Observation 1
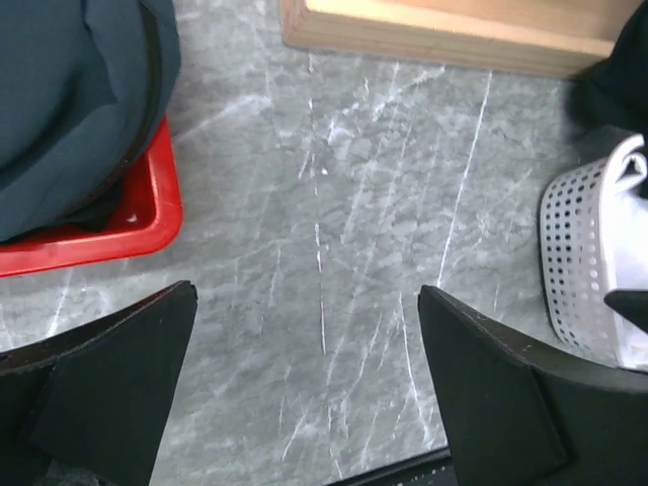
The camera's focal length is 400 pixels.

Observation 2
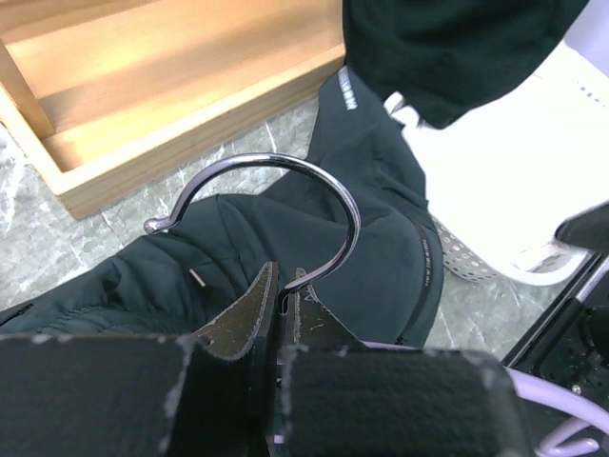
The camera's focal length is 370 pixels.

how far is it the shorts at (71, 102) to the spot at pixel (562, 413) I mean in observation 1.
7.2 inches
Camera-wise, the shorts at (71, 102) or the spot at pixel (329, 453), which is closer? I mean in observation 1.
the shorts at (71, 102)
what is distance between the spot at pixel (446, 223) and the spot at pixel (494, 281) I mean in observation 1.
3.3 inches
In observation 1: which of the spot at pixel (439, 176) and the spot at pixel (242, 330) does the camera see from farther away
the spot at pixel (439, 176)
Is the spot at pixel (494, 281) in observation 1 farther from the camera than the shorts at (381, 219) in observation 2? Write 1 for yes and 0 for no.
1
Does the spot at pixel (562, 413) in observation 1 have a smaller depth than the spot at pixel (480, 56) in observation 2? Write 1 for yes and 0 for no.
1
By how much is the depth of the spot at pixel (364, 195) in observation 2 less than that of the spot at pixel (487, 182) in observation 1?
3.7 inches
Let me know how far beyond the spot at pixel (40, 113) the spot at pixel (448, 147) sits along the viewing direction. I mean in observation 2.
2.3 inches
